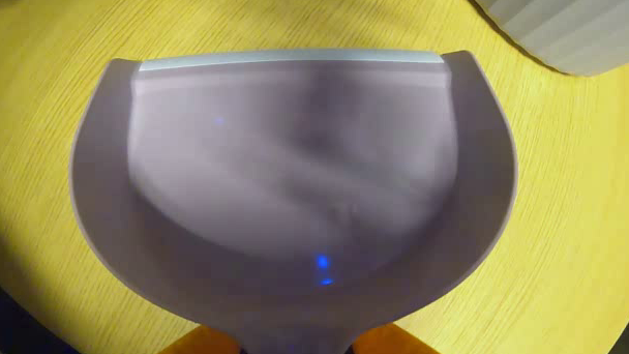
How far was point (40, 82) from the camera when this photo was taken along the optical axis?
0.181 m

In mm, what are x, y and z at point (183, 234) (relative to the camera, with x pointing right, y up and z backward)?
(-66, -34, -157)

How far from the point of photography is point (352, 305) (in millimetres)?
131

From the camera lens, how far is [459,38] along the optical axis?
0.660 ft

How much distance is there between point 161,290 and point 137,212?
2.06 inches

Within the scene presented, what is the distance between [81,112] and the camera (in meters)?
0.181

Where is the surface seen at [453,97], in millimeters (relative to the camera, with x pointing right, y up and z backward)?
(78, 49, -168)

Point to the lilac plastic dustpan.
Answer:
(294, 175)

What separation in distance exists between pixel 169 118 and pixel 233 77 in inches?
1.72

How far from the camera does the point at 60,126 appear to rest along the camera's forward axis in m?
0.179

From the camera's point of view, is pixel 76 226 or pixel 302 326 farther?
pixel 76 226

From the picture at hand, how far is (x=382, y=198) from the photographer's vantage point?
0.542 ft

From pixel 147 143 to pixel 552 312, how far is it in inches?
12.05

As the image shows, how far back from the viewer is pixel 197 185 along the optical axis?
16.3 cm

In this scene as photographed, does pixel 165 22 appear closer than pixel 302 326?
No

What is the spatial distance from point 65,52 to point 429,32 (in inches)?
10.78

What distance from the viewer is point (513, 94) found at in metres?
0.199
